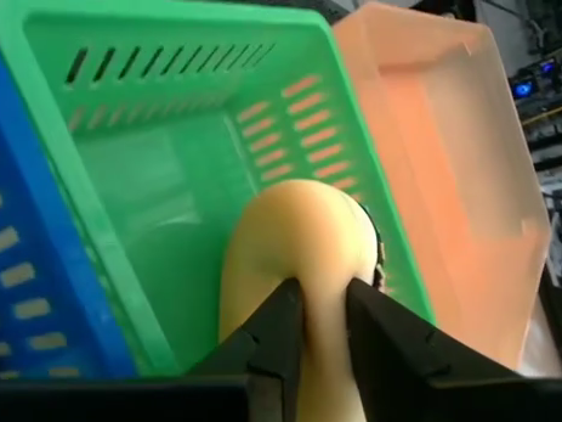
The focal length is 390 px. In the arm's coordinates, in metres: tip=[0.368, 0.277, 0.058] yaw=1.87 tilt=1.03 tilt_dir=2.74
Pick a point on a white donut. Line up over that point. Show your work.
White donut: pixel (302, 237)
Where the gripper would land: (227, 307)
Offset right in the picture ~ -0.011 m, after correcting for the viewing angle (in raw pixels, the point is right of the landing spot)
Offset up in the picture ~ 0.012 m
Picture right, in the arm's axes = (cos(yaw), sin(yaw)) = (cos(1.87), sin(1.87)) = (-0.295, 0.956)
Picture up, in the arm's axes = (-sin(yaw), cos(yaw)) = (-0.956, -0.295)
Move = offset right * picture right + offset up * picture up = -0.011 * (-0.295, 0.956) + 0.012 * (-0.956, -0.295) = (-0.008, -0.014) m
New position = tip + move = (0.368, 0.277) + (-0.008, -0.014) = (0.360, 0.263) m
Distance to move = sqrt((-0.008)**2 + (-0.014)**2) = 0.016 m
Lined up already (within 0.02 m)? 0.016 < 0.02, so yes
